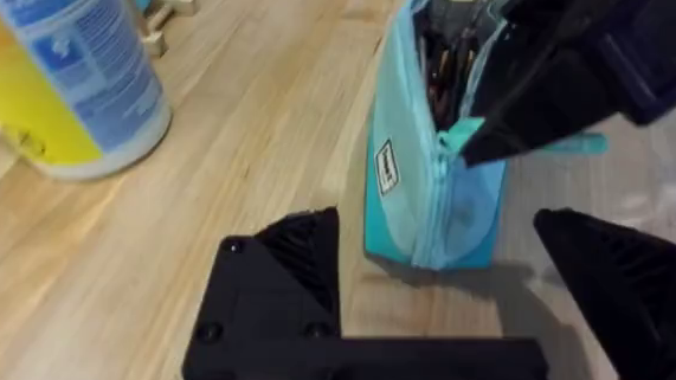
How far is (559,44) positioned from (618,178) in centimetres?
22.5

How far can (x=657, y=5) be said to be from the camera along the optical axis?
10.9cm

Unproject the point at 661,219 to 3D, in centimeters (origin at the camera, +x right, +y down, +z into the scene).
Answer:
(21.3, 1.9, 28.3)

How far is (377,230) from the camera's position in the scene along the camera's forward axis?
0.840 feet

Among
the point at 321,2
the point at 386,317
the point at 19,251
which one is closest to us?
the point at 386,317

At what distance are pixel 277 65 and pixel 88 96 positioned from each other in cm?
16.4

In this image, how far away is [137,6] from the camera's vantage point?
37.0cm

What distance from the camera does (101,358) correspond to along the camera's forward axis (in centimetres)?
24.3

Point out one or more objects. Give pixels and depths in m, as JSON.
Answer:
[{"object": "table", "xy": [238, 147], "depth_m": 0.329}, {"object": "turquoise bag", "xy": [435, 206], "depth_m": 0.213}]

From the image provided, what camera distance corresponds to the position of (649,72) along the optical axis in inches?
4.49

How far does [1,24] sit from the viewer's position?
0.706 ft

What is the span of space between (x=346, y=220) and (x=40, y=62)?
0.20 metres

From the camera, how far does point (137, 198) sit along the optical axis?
0.30 metres

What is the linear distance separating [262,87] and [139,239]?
16.0 cm

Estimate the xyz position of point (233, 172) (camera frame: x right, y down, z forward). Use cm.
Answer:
(-7.6, -1.3, 31.5)

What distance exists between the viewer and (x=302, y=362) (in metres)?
0.11

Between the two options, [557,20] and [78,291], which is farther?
[78,291]

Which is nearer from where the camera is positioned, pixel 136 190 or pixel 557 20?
pixel 557 20
